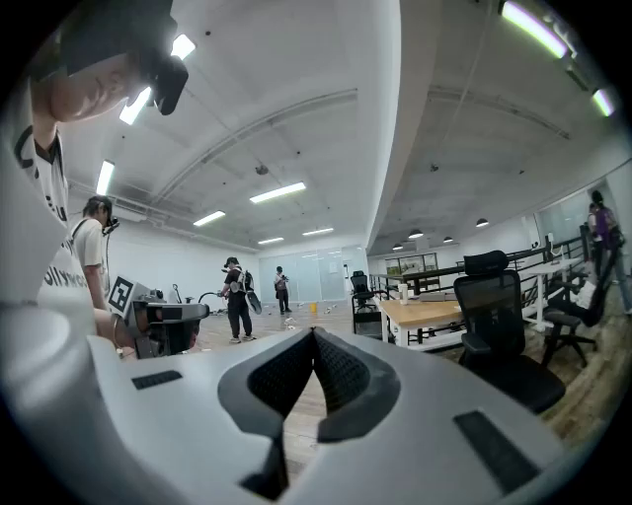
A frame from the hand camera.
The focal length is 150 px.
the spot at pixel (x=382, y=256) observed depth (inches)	259.8
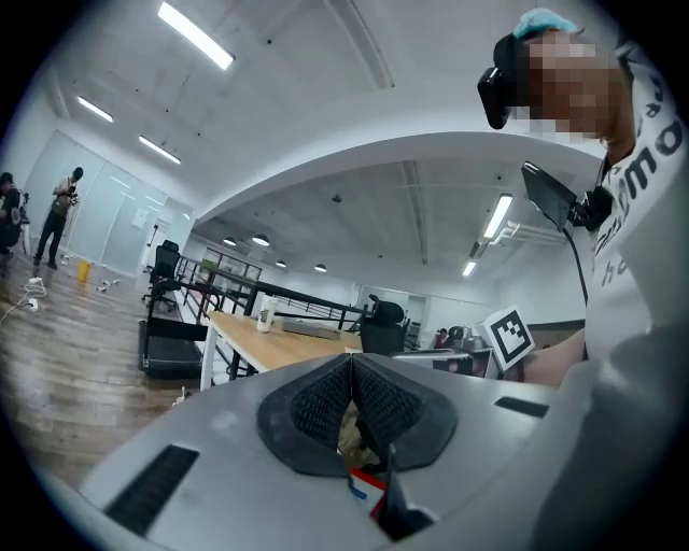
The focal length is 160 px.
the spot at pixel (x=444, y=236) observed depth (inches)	157.6
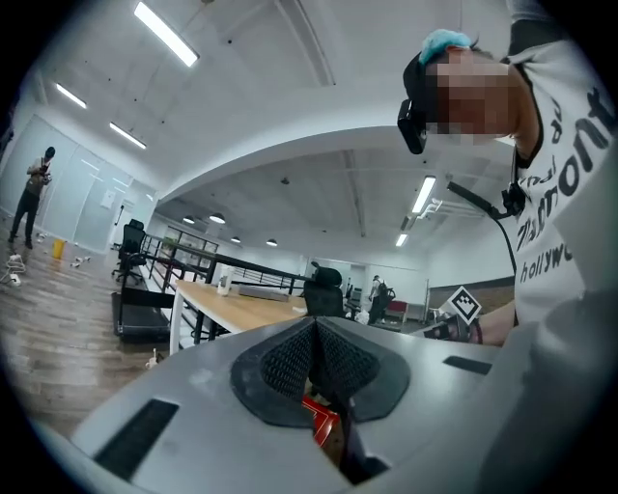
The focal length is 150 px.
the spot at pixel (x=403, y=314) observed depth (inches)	187.1
